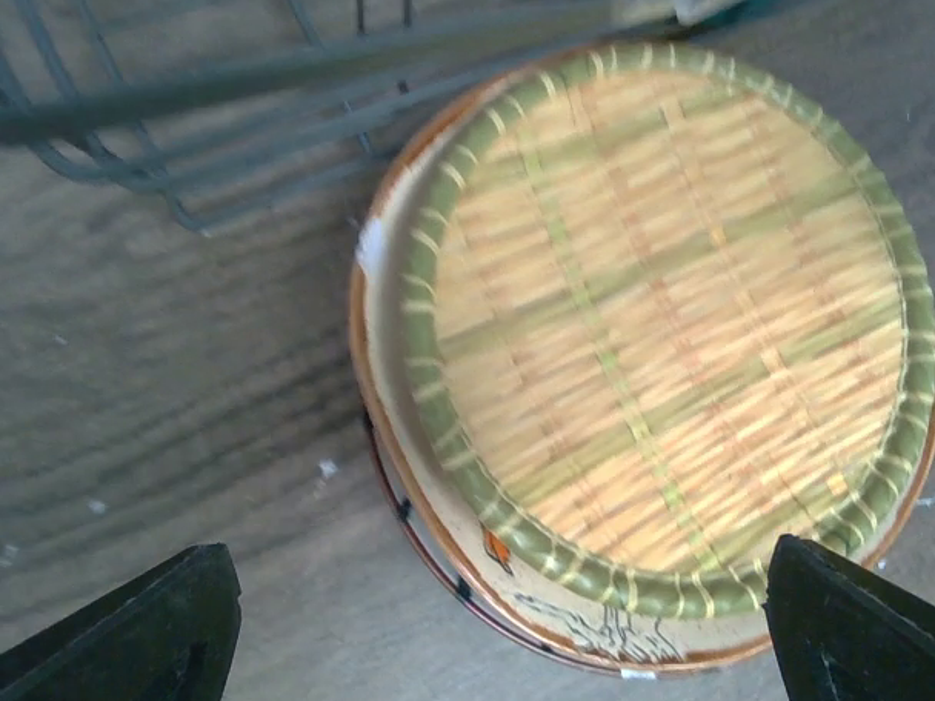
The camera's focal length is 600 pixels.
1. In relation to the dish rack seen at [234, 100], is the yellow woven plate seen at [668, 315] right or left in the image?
right
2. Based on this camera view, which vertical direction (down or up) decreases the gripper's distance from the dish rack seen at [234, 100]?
up
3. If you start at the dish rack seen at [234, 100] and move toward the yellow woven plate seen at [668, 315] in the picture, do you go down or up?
down
